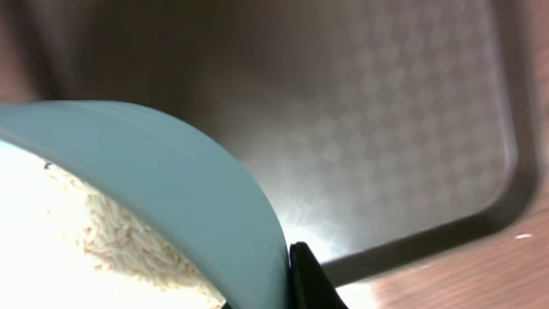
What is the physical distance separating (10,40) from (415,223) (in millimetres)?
275

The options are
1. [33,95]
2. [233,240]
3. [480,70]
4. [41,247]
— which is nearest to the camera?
[233,240]

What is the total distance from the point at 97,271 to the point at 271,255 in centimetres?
6.5

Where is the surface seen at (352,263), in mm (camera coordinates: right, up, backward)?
(54, -76, -215)

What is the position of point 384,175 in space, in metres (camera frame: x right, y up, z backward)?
(0.075, -0.014, -0.209)

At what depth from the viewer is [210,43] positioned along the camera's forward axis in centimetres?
18.6

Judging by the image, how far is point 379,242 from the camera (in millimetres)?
217

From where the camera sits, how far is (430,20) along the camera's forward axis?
194mm

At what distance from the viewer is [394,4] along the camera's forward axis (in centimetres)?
19.1

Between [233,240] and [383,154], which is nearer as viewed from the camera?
[233,240]

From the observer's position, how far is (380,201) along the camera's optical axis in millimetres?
212

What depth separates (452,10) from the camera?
0.194m

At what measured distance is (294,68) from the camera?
0.192 meters

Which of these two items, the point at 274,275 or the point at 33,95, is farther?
the point at 33,95

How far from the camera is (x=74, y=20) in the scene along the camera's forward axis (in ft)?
0.584

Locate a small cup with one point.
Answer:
(167, 186)

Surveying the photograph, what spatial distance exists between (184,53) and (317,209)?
0.130m
